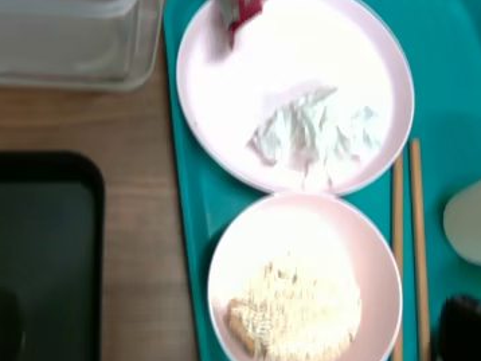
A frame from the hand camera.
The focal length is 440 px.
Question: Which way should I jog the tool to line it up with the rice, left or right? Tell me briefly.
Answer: Looks like right.

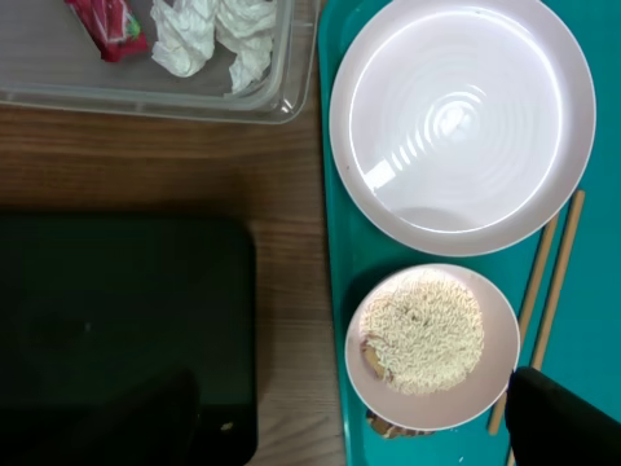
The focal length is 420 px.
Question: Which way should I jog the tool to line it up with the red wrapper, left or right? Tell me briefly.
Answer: Looks like left.

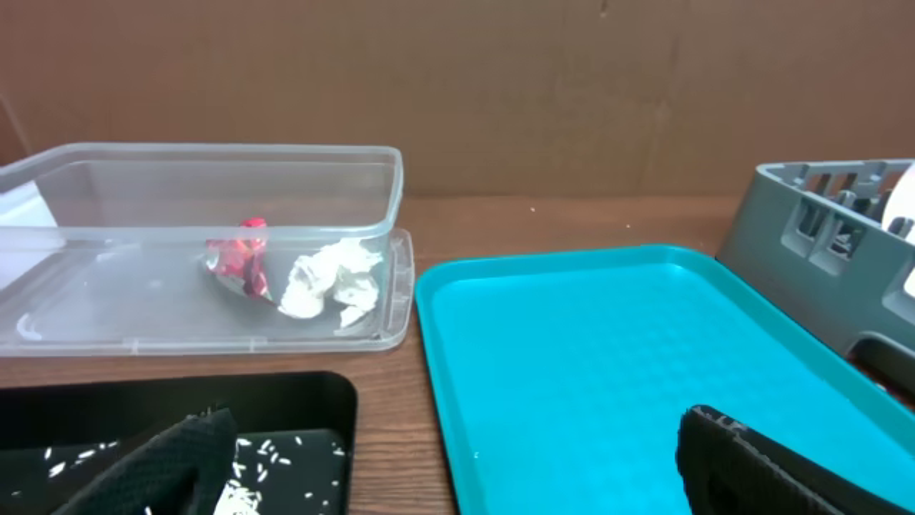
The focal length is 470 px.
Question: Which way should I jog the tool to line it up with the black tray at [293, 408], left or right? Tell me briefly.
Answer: Looks like left.

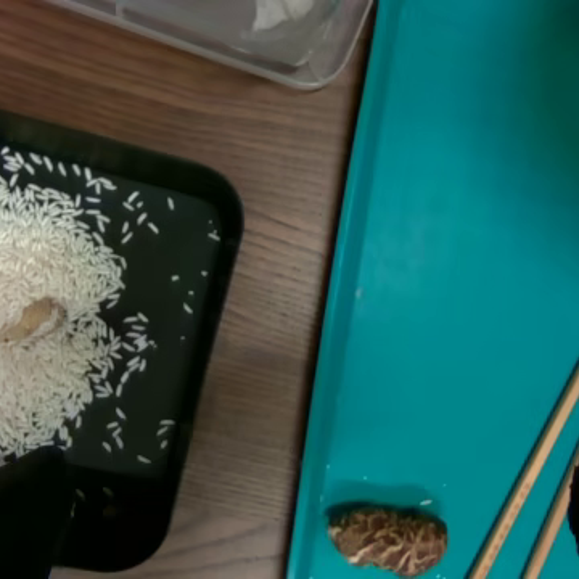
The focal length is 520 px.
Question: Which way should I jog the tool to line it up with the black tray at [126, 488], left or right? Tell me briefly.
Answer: Looks like left.

